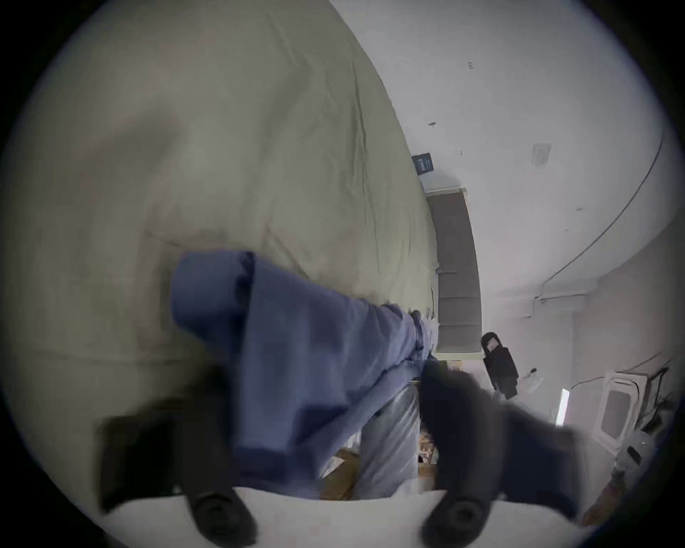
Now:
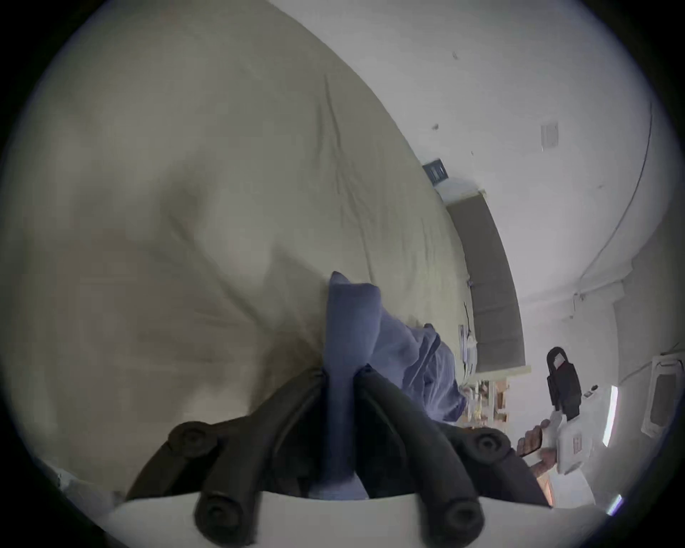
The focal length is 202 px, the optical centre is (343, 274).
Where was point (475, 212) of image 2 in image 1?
[452, 206]
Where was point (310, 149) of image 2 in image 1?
[348, 149]
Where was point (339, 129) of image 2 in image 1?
[364, 127]
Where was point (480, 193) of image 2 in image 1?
[460, 190]
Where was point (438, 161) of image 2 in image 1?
[427, 154]
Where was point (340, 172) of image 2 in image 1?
[364, 171]
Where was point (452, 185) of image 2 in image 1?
[436, 178]
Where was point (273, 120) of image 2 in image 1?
[326, 118]
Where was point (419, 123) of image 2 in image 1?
[417, 116]
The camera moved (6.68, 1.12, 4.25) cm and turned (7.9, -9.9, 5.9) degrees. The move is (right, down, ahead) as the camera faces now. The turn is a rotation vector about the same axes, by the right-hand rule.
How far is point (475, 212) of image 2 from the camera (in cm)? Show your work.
Match in image 1: (452, 206)
Lens distortion: too large to triangulate
Depth by eye ~ 113.4 cm
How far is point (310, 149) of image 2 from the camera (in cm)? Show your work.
Match in image 1: (348, 149)
Lens distortion: too large to triangulate
Depth by eye ~ 19.1 cm
